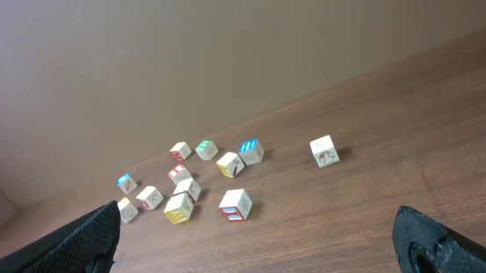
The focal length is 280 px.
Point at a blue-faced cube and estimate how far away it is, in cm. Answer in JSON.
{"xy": [251, 151], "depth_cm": 47.3}
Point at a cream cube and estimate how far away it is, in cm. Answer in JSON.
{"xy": [324, 151], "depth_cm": 38.4}
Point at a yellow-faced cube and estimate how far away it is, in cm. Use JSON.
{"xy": [178, 208], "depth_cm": 42.3}
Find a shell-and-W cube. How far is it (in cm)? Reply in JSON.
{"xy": [205, 150], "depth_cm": 56.9}
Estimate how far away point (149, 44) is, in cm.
61.1
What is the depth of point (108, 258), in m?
0.088
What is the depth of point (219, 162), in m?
0.483
